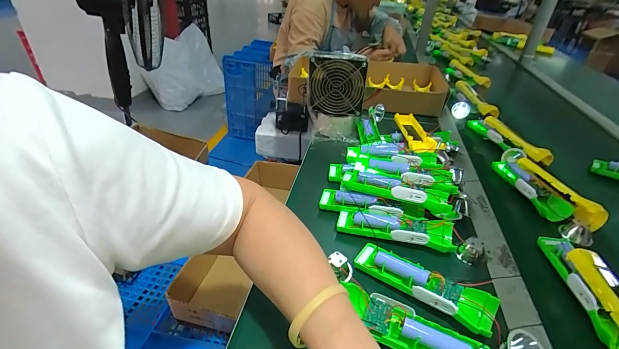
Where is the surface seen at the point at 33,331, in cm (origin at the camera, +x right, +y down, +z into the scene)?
(-13.6, 7.7, 15.6)

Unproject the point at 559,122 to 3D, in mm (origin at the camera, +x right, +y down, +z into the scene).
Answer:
(805, -166, 1024)

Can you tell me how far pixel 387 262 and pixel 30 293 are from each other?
1.120 ft

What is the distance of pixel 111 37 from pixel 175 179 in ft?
3.361

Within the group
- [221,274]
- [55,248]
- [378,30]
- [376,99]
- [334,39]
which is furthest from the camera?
[378,30]

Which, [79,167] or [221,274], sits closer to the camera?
[79,167]

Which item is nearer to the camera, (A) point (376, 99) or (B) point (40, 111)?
(B) point (40, 111)

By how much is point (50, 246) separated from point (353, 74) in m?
0.591

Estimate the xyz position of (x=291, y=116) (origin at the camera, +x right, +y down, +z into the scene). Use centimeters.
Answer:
(-6.3, -20.1, 110.0)

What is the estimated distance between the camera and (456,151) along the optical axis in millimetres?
644

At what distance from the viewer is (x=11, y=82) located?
0.179m

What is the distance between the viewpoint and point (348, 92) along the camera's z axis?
68.0cm

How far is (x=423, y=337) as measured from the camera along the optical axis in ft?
1.057

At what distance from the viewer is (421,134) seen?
2.147ft

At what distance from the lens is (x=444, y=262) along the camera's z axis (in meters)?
0.446

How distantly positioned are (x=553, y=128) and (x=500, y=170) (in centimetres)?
59.4

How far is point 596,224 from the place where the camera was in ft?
1.624

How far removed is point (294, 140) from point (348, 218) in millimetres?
640

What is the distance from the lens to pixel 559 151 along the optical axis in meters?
1.011

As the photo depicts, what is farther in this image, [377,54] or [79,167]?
[377,54]

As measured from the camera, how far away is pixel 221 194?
282 millimetres

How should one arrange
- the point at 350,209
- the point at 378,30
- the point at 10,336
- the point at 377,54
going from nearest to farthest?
the point at 10,336, the point at 350,209, the point at 377,54, the point at 378,30

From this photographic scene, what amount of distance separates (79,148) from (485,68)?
149.5cm
